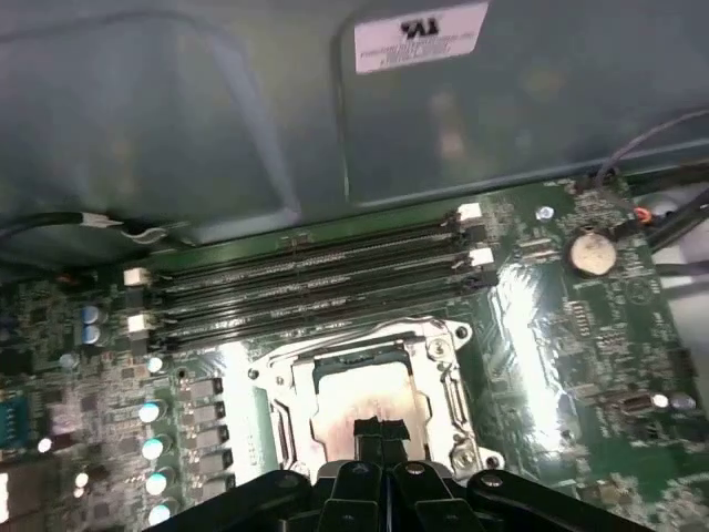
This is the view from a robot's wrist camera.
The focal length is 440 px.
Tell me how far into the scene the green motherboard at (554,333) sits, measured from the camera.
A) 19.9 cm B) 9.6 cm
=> A
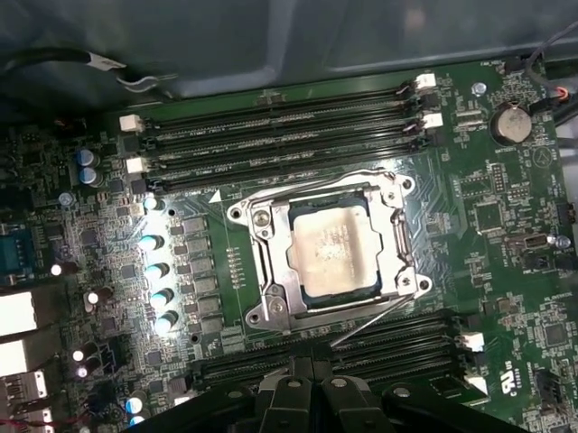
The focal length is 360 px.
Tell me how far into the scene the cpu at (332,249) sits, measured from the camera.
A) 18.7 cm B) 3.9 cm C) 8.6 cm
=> A
